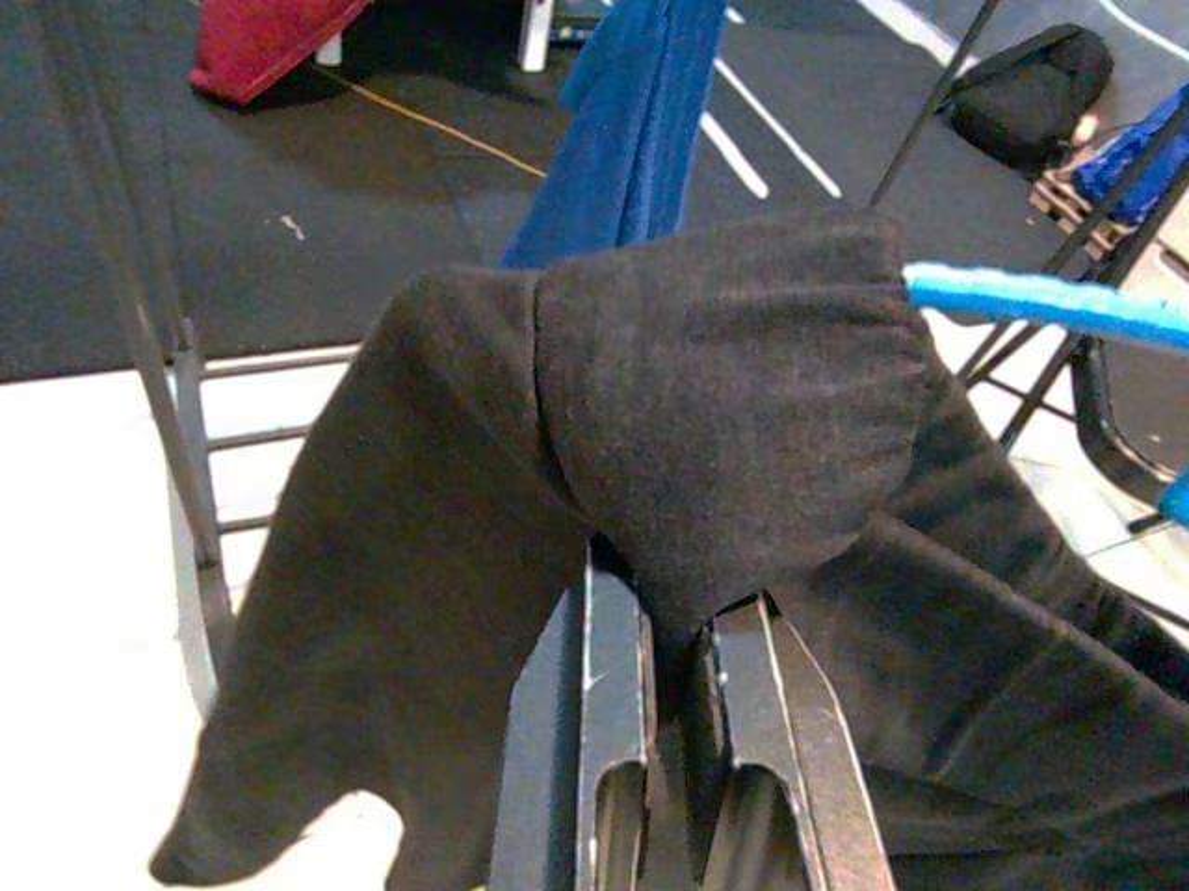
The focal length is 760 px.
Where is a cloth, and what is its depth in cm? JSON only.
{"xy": [638, 88], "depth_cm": 49.8}
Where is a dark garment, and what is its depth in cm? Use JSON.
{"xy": [729, 400], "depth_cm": 8.6}
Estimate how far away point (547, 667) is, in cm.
7.4
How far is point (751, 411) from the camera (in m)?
0.09
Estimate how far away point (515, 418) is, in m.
0.10
